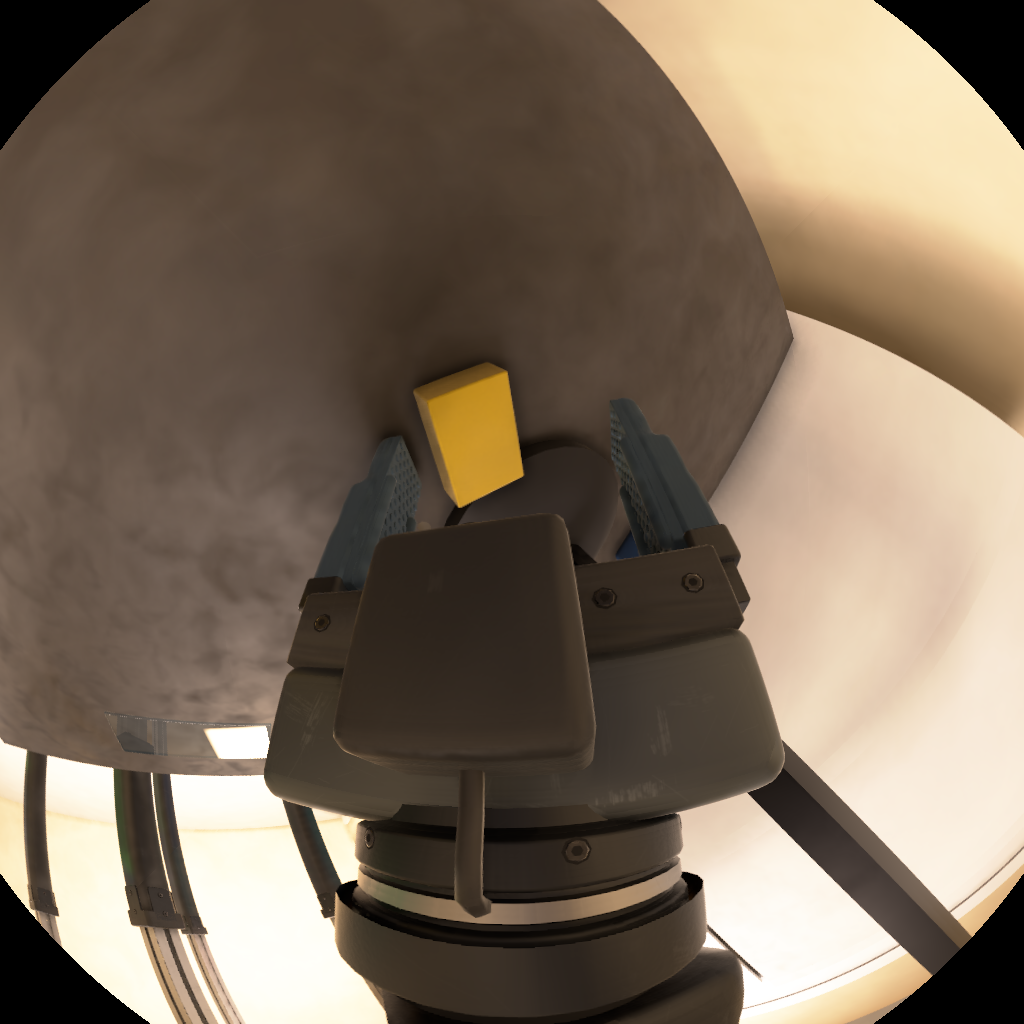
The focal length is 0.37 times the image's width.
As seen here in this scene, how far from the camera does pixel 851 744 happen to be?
0.203 meters

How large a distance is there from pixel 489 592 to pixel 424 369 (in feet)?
0.406

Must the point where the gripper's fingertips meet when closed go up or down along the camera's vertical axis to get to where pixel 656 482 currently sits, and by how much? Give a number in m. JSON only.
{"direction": "down", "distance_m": 0.020}

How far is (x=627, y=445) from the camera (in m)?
0.118

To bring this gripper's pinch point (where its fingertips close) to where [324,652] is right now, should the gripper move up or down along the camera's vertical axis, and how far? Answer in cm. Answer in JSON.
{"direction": "down", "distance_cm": 5.8}

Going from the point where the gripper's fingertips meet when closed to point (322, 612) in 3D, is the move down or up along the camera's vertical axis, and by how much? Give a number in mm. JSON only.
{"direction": "down", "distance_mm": 52}

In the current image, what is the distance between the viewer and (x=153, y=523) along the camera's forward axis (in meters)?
0.107

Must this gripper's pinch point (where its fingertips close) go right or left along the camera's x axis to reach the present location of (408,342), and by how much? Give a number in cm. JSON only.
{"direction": "left", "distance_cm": 3.9}

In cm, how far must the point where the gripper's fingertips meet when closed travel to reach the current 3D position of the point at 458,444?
2.1

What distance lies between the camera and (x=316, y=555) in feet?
0.534

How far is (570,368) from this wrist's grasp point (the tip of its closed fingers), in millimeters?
62

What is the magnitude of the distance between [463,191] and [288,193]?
0.066 metres

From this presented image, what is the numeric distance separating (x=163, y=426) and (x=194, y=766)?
0.944 ft

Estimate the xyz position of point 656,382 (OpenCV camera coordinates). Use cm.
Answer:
(9.4, -8.5, 22.5)

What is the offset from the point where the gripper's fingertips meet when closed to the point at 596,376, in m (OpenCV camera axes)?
(0.048, -0.046, 0.040)

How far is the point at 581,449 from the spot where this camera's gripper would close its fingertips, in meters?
0.064

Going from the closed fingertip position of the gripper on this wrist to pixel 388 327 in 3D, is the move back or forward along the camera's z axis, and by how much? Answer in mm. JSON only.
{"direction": "back", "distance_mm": 28}

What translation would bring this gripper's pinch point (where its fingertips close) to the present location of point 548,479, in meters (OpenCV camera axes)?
(0.020, 0.012, 0.038)

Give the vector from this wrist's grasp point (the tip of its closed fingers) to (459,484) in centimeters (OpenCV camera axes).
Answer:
(-2.2, 1.7, 0.9)

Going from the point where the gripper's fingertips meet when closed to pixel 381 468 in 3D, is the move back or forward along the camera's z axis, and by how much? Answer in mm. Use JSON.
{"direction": "back", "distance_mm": 21}
